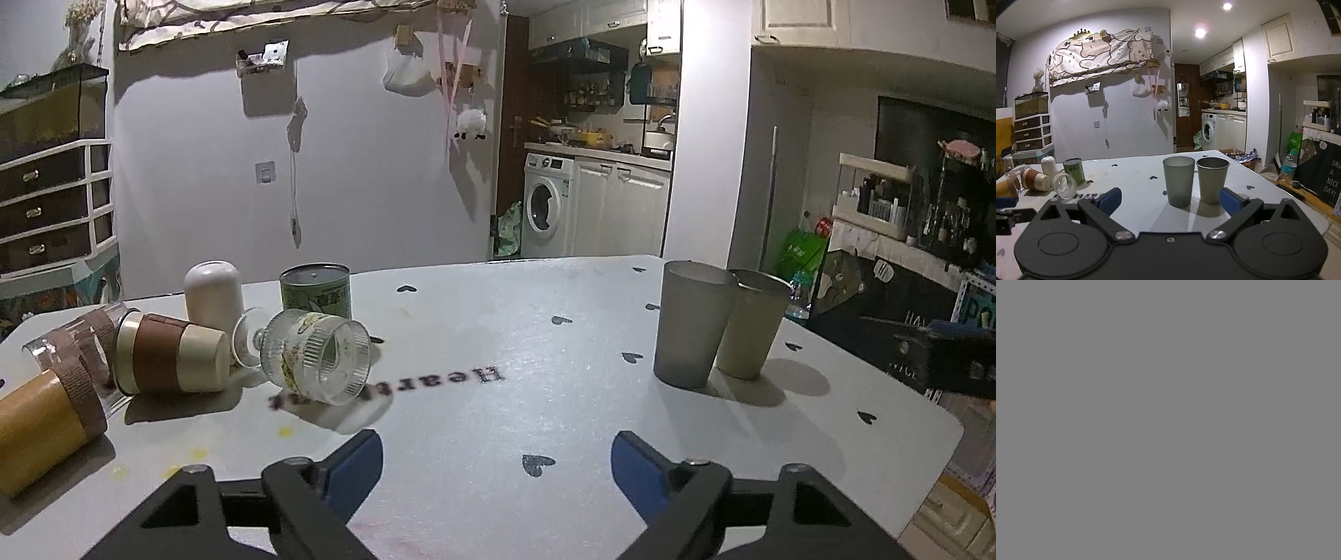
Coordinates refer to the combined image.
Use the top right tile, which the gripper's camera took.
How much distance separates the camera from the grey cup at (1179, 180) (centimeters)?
35.2 centimeters
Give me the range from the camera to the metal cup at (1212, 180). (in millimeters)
353 millimeters
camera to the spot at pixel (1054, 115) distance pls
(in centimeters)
112.0 centimeters
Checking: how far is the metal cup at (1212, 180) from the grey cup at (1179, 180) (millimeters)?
76 millimeters
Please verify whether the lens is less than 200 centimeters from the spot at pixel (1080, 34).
yes
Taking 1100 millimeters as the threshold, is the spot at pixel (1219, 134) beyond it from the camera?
yes
